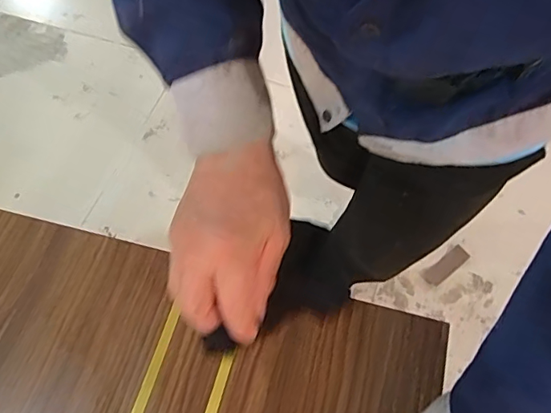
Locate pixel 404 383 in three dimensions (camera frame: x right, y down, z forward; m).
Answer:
(0.090, 0.123, 0.340)

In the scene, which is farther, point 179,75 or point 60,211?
point 60,211

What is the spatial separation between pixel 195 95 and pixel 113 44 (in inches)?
57.39

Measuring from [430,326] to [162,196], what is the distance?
1.064 meters

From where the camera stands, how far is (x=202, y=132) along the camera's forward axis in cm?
33.1

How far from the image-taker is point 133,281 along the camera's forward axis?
15.17 inches

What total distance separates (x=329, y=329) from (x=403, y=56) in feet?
0.666

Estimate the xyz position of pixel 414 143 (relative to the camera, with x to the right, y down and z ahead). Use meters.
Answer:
(0.139, -0.064, 0.475)

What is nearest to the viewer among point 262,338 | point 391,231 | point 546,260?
point 546,260

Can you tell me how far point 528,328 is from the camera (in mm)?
221

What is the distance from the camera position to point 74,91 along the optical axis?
1.535 metres

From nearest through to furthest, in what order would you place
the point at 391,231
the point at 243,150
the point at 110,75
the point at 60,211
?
the point at 243,150 → the point at 391,231 → the point at 60,211 → the point at 110,75

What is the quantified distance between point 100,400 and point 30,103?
4.579ft

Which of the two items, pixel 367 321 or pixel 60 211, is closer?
pixel 367 321

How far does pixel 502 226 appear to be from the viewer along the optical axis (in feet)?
4.035

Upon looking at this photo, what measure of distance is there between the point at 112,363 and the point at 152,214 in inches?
38.22

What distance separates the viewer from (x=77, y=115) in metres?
1.496

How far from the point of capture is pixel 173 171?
1354 mm

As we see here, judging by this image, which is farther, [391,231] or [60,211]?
[60,211]

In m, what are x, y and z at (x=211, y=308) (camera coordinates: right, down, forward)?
(-0.043, 0.068, 0.329)

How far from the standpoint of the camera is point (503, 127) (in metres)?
0.460

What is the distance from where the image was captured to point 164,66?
34.4 centimetres

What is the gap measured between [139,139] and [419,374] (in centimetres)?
125.3
